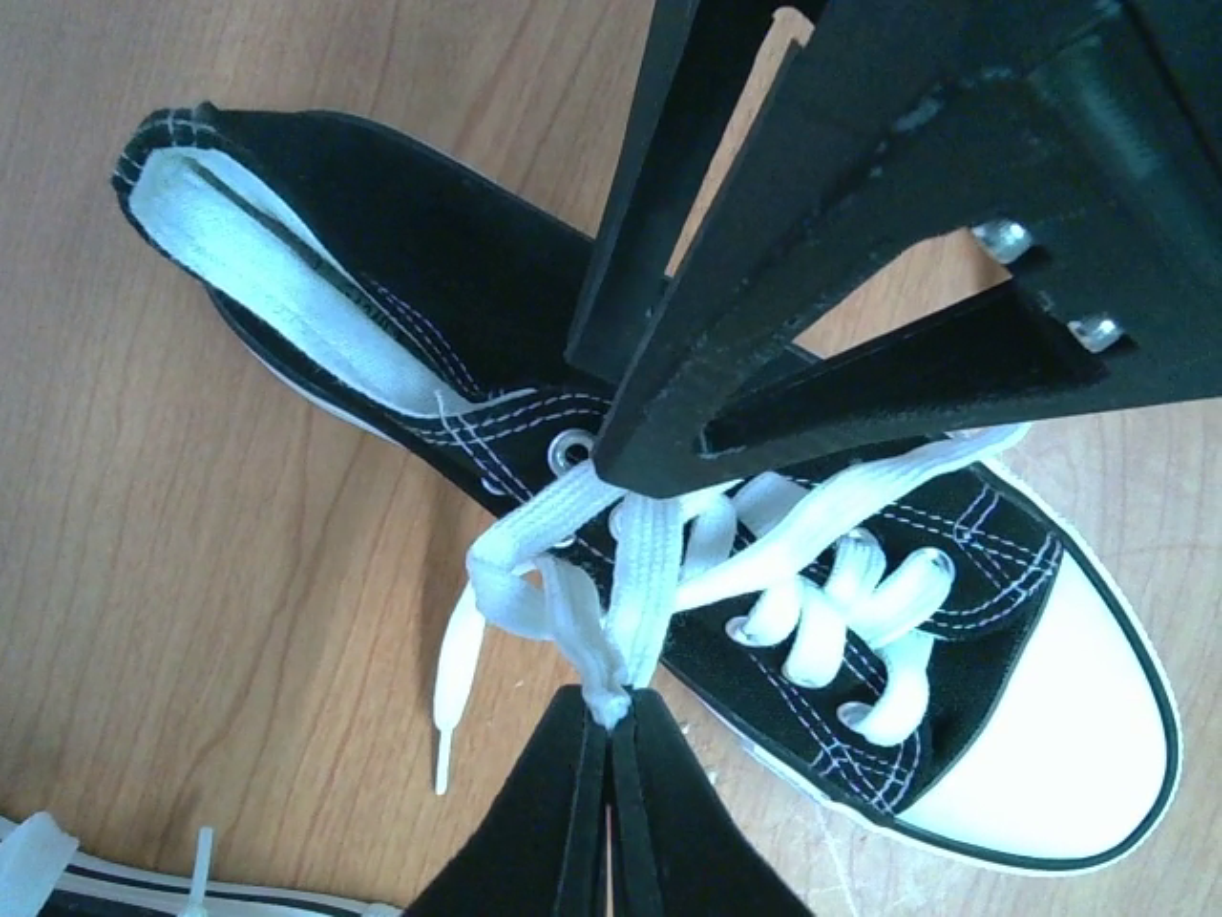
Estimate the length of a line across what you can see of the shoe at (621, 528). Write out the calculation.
Real size ~ 21.9 cm
Opposite edges: (252, 352), (1174, 793)
Size in pixels = sqrt((1174 - 252)**2 + (793 - 352)**2) = 1022 px
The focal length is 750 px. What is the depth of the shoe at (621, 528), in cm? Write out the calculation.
Distance from the camera = focal length * real size / size in pixels = 750 * 21.9 / 1022 = 16.1 cm
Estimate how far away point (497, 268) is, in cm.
16.1
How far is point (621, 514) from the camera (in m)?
0.124
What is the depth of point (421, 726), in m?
0.191
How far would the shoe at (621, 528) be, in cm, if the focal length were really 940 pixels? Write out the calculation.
Distance from the camera = focal length * real size / size in pixels = 940 * 21.9 / 1022 = 20.1 cm
